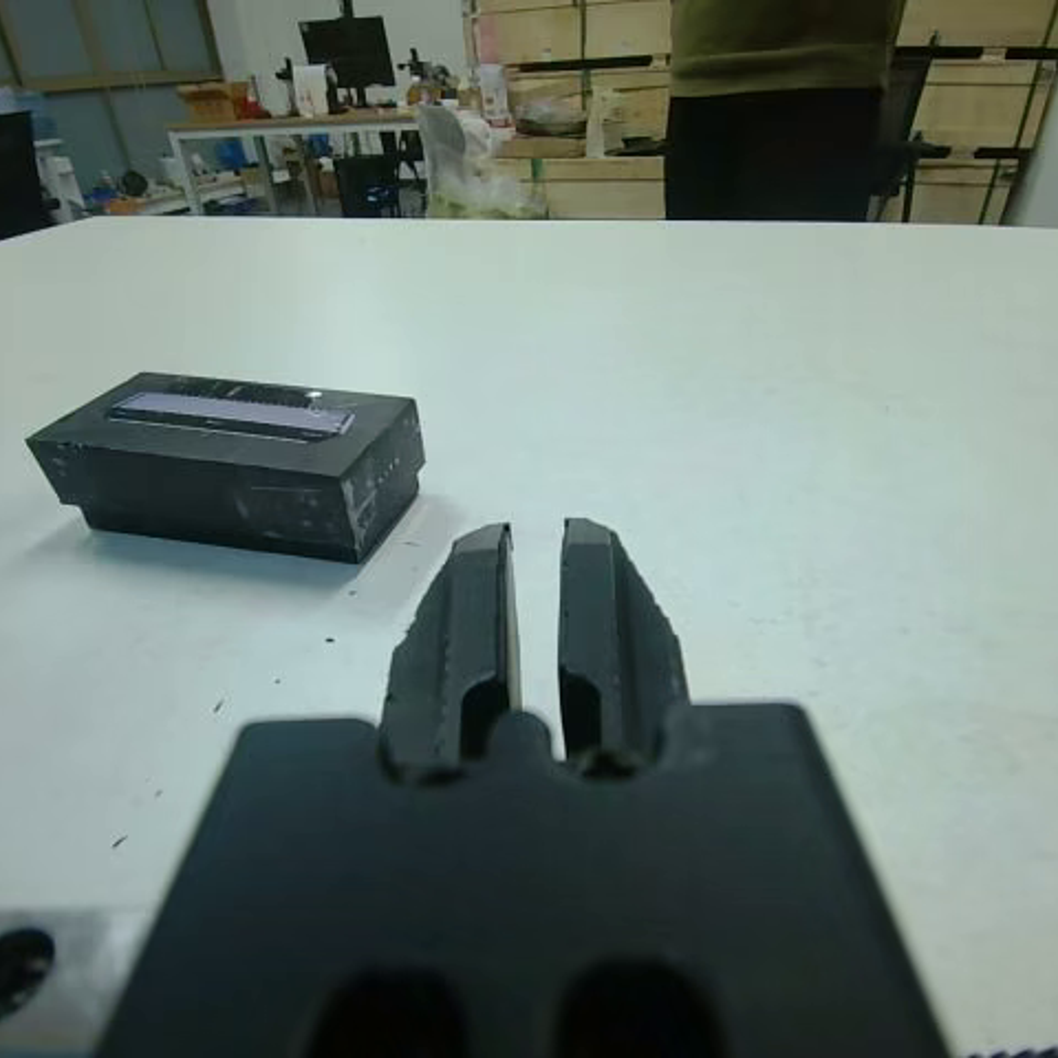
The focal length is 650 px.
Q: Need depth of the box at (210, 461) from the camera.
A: 8 inches
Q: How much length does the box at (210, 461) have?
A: 5 inches
